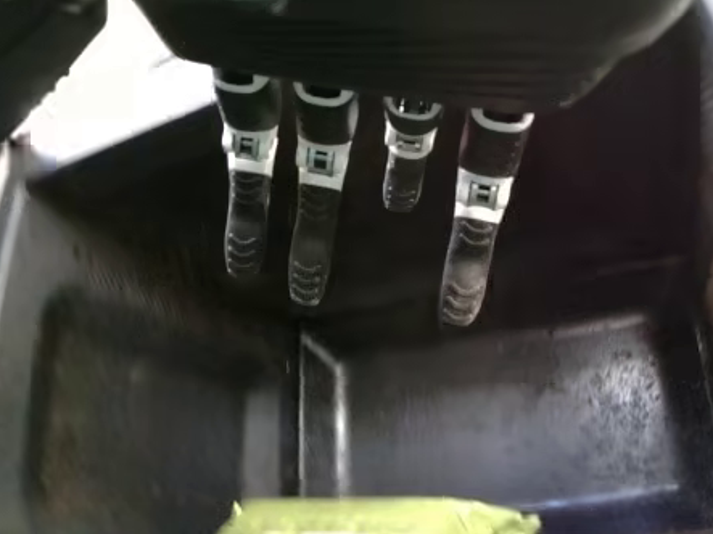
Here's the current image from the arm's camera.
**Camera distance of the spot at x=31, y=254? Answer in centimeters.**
The spot at x=31, y=254 sits 26.9 centimeters from the camera.

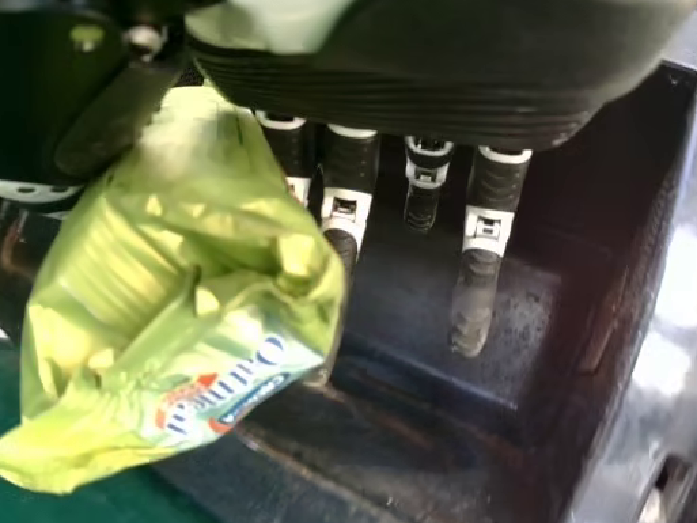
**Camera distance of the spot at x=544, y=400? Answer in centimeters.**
The spot at x=544, y=400 sits 38.9 centimeters from the camera.

